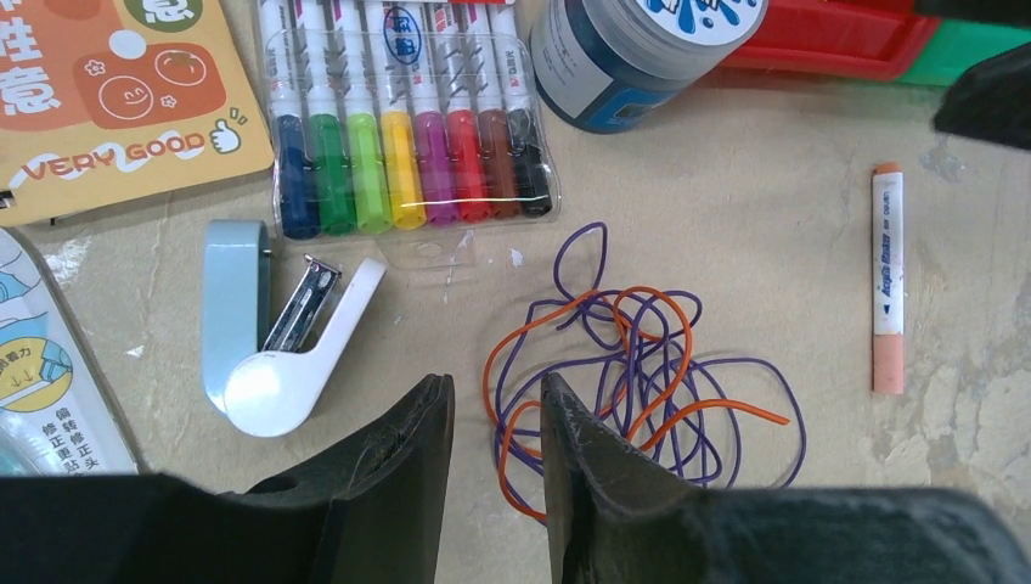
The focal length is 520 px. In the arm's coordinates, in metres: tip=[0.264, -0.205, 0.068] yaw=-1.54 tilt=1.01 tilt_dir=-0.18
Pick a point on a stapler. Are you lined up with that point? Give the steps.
Stapler: at (280, 353)
Going straight down, the gripper lands at: (456, 382)
Gap right in the image ~ -0.060 m
Gap up in the image ~ 0.009 m
Image right, in the arm's axes = (cos(yaw), sin(yaw)) = (cos(-1.54), sin(-1.54)) = (0.031, -1.000)
Image up, in the arm's axes = (-sin(yaw), cos(yaw)) = (1.000, 0.031)
Move = gap right * image right + gap up * image up = -0.060 * (0.031, -1.000) + 0.009 * (1.000, 0.031) = (0.007, 0.060) m
New position = tip + move = (0.264, -0.205) + (0.007, 0.060) = (0.271, -0.145) m
Length of the move = sqrt(0.007**2 + 0.060**2) = 0.060 m
Lined up (within 0.02 m)? 0.060 >= 0.02, so no
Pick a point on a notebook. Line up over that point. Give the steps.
Notebook: at (122, 85)
Going straight down, the gripper lands at: (456, 382)
Gap right in the image ~ -0.112 m
Gap up in the image ~ 0.092 m
Image right, in the arm's axes = (cos(yaw), sin(yaw)) = (cos(-1.54), sin(-1.54)) = (0.031, -1.000)
Image up, in the arm's axes = (-sin(yaw), cos(yaw)) = (1.000, 0.031)
Move = gap right * image right + gap up * image up = -0.112 * (0.031, -1.000) + 0.092 * (1.000, 0.031) = (0.089, 0.115) m
New position = tip + move = (0.264, -0.205) + (0.089, 0.115) = (0.353, -0.090) m
Length of the move = sqrt(0.089**2 + 0.115**2) = 0.145 m
Lined up before moving (within 0.02 m)? 0.145 >= 0.02, so no
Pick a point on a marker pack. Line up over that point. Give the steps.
Marker pack: at (407, 122)
Going straight down, the gripper lands at: (456, 382)
Gap right in the image ~ -0.023 m
Gap up in the image ~ 0.094 m
Image right, in the arm's axes = (cos(yaw), sin(yaw)) = (cos(-1.54), sin(-1.54)) = (0.031, -1.000)
Image up, in the arm's axes = (-sin(yaw), cos(yaw)) = (1.000, 0.031)
Move = gap right * image right + gap up * image up = -0.023 * (0.031, -1.000) + 0.094 * (1.000, 0.031) = (0.093, 0.026) m
New position = tip + move = (0.264, -0.205) + (0.093, 0.026) = (0.357, -0.179) m
Length of the move = sqrt(0.093**2 + 0.026**2) = 0.097 m
Lined up before moving (within 0.02 m)? 0.097 >= 0.02, so no
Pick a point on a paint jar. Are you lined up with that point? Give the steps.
Paint jar: at (632, 49)
Going straight down, the gripper lands at: (456, 382)
Gap right in the image ~ 0.043 m
Gap up in the image ~ 0.108 m
Image right, in the arm's axes = (cos(yaw), sin(yaw)) = (cos(-1.54), sin(-1.54)) = (0.031, -1.000)
Image up, in the arm's axes = (-sin(yaw), cos(yaw)) = (1.000, 0.031)
Move = gap right * image right + gap up * image up = 0.043 * (0.031, -1.000) + 0.108 * (1.000, 0.031) = (0.109, -0.040) m
New position = tip + move = (0.264, -0.205) + (0.109, -0.040) = (0.373, -0.245) m
Length of the move = sqrt(0.109**2 + (-0.040)**2) = 0.116 m
Lined up (within 0.02 m)? 0.116 >= 0.02, so no
